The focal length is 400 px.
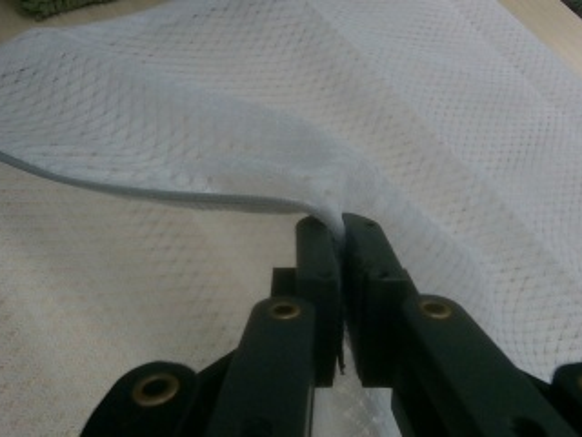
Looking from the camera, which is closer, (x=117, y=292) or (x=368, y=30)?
(x=117, y=292)

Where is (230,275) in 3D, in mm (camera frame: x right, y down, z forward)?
(-27, 26, 178)

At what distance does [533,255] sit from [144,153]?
0.700 feet

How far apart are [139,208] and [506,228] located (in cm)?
19.9

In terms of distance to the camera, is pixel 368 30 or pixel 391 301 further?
pixel 368 30

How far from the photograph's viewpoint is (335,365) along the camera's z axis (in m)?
0.078

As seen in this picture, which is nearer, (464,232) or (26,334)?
(26,334)

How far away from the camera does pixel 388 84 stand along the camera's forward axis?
24.9 cm

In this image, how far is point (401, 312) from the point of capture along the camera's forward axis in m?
0.070

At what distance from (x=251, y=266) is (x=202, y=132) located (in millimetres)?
66

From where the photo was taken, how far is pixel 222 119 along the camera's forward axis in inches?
7.37

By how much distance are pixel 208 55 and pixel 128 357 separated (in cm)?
17.1

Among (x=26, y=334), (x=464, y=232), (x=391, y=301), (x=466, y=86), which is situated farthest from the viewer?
(x=466, y=86)

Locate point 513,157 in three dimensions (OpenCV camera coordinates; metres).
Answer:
(0.144, -0.040, 0.252)

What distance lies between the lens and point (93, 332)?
157mm

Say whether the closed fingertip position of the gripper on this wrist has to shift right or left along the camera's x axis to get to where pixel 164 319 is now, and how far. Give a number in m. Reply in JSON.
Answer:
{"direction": "left", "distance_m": 0.063}

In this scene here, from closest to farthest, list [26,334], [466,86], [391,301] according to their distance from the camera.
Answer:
[391,301]
[26,334]
[466,86]

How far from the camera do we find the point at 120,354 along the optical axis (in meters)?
0.155

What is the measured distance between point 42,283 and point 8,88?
9.3 centimetres

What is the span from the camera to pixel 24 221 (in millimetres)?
170

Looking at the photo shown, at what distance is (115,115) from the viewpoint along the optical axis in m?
0.183

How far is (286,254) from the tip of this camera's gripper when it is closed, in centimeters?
7.6

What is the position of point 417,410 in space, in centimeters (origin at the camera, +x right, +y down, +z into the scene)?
(2.0, 3.1, 6.3)

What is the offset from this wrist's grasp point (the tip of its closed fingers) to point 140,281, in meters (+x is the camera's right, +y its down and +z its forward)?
(-0.075, 0.020, 0.058)

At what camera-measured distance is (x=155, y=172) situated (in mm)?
170

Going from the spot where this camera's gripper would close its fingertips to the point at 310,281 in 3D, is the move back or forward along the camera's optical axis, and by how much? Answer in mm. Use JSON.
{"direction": "back", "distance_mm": 36}

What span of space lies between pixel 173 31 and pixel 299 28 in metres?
0.079
